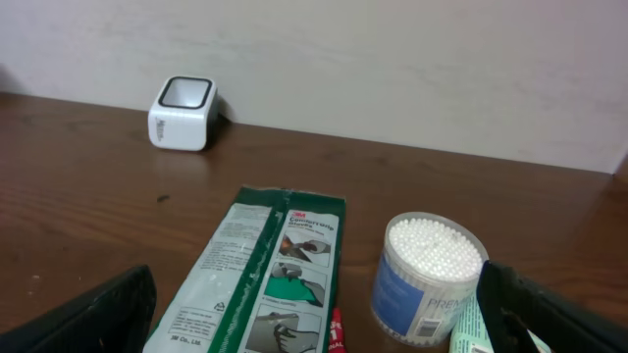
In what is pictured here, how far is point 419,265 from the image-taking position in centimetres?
23.6

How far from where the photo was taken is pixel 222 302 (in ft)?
0.849

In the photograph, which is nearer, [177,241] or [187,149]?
[177,241]

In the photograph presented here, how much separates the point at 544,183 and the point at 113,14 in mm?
800

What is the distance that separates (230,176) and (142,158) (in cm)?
13.9

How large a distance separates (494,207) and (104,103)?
0.726 metres

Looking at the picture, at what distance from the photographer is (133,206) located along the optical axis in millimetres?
377

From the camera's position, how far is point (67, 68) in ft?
1.980

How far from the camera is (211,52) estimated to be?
56.4 centimetres

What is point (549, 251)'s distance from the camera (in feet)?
1.271

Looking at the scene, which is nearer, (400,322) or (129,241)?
(400,322)

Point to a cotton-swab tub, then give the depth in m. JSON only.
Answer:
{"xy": [431, 273], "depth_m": 0.231}

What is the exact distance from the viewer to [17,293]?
0.867 ft

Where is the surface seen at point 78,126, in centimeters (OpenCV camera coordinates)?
(-39.8, -8.4, 54.1)

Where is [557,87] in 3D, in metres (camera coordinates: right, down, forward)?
(0.422, -0.149, 0.539)

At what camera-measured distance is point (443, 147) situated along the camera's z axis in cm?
61.2

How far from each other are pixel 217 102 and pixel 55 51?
33.1 cm

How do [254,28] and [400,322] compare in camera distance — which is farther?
[254,28]
